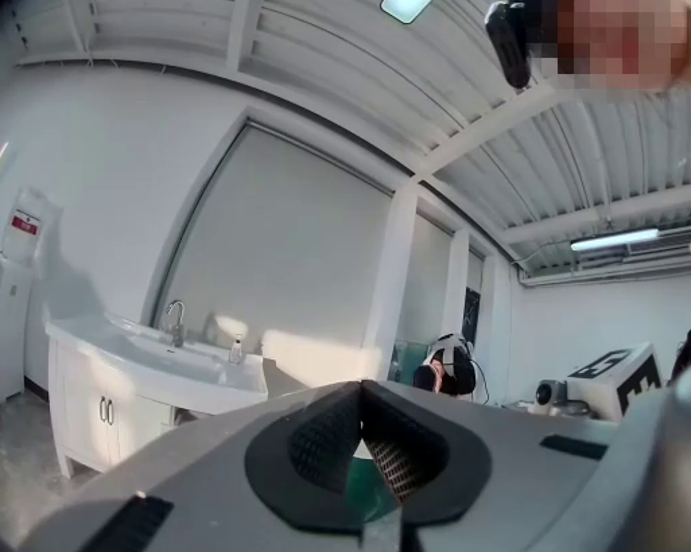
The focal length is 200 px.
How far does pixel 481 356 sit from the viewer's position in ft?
7.07

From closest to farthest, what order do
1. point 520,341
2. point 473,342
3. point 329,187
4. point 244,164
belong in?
point 244,164 → point 329,187 → point 473,342 → point 520,341

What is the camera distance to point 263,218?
138.2 cm

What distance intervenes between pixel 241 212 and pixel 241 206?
0.04 m

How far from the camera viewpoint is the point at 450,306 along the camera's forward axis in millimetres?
2026

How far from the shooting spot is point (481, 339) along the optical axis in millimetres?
2234

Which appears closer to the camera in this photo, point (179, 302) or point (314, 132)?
point (179, 302)

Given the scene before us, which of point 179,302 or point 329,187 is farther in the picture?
point 329,187

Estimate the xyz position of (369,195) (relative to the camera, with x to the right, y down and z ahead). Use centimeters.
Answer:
(22.3, -76.3, 185.4)

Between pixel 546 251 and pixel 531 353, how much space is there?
1.69 m

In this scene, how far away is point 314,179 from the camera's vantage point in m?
1.61

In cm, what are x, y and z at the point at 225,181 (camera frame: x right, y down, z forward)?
(-85.8, -68.3, 128.8)

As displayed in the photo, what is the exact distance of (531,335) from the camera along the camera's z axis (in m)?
2.51

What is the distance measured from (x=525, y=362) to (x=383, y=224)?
3.22 m

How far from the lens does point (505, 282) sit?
2561 mm

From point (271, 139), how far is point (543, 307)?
4.39m

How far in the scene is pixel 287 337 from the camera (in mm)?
1332

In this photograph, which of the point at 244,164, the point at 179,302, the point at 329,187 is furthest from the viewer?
the point at 329,187

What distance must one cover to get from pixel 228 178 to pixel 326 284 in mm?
1068

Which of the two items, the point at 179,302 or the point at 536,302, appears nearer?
the point at 179,302

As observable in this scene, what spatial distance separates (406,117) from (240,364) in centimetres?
216.6

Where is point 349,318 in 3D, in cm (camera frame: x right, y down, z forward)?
(3.0, 33.3, 156.7)

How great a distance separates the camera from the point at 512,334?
8.211 feet
